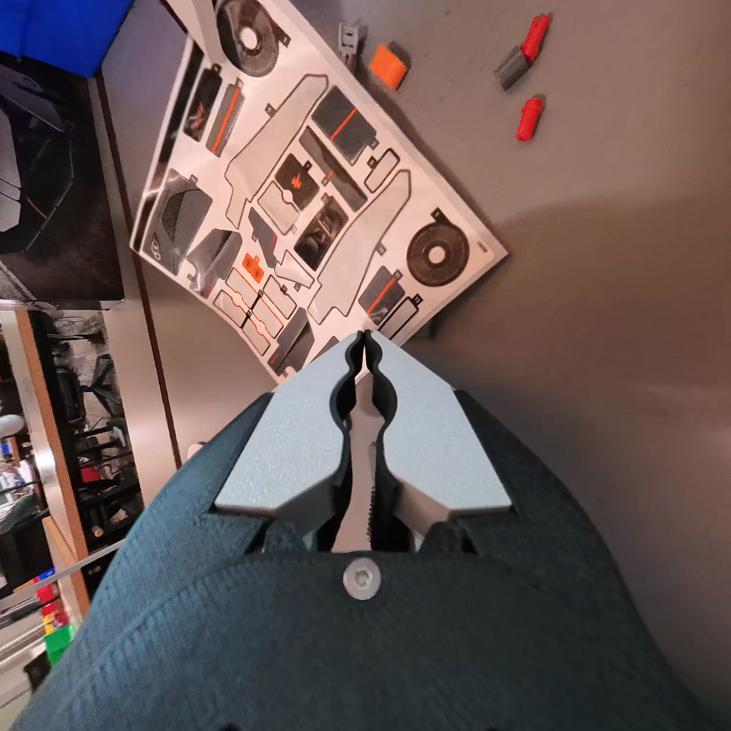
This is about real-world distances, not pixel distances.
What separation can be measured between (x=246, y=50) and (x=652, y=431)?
0.205 metres

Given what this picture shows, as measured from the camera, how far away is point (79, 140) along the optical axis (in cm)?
32.0

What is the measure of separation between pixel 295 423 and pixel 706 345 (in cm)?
11.5

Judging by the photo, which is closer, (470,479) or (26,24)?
(470,479)

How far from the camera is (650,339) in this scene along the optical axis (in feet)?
0.299

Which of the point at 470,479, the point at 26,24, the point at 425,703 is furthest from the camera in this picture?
the point at 26,24

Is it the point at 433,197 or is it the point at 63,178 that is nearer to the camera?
the point at 433,197

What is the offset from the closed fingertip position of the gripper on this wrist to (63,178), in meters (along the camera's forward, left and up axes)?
(0.162, 0.309, 0.176)

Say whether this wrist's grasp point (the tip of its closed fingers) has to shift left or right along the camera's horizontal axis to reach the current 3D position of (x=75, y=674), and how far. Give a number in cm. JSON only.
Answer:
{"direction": "left", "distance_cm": 4.0}

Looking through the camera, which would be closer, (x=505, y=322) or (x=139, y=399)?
(x=505, y=322)

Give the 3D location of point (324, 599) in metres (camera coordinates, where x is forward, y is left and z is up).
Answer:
(0.047, 0.006, -0.036)

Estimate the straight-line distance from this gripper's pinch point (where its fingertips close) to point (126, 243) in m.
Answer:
0.339

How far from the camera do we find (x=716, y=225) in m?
0.080

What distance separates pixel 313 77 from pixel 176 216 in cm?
9.8

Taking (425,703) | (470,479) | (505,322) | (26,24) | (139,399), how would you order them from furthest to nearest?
(139,399), (26,24), (505,322), (470,479), (425,703)

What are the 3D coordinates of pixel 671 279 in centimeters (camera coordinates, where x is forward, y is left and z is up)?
(8.6, -8.6, 2.4)

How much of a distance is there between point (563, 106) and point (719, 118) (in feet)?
0.123

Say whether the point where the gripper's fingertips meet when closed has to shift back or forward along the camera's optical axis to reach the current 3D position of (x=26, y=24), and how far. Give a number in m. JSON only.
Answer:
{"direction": "forward", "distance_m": 0.094}

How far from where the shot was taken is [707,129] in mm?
78

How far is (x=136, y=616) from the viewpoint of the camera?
0.158ft

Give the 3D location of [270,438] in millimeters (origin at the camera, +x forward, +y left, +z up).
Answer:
(79, 25, -19)

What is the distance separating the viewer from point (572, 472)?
0.358 feet

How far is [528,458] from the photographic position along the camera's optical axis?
0.241 feet

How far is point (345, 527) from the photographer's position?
0.189 m

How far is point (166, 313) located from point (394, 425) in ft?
0.991

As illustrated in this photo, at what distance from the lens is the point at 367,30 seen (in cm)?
12.9

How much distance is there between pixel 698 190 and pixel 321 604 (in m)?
0.130
